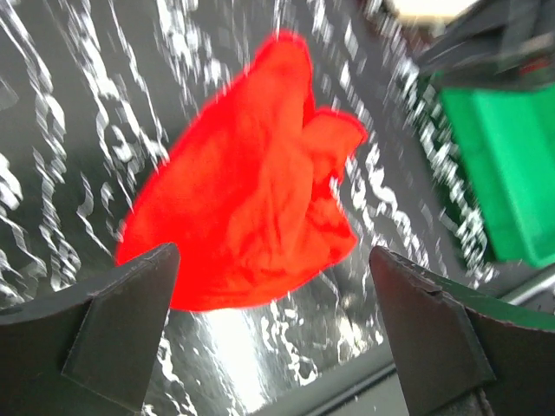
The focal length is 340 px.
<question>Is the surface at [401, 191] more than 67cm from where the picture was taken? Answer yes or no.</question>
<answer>No.</answer>
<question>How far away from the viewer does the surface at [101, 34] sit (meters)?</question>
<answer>0.375m.</answer>
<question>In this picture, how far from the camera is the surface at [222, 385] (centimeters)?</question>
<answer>34.5cm.</answer>
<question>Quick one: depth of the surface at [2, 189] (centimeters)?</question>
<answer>31.2cm.</answer>
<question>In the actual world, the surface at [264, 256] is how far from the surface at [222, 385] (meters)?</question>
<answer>0.143m.</answer>
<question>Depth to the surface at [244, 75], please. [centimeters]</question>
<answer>37.3cm.</answer>
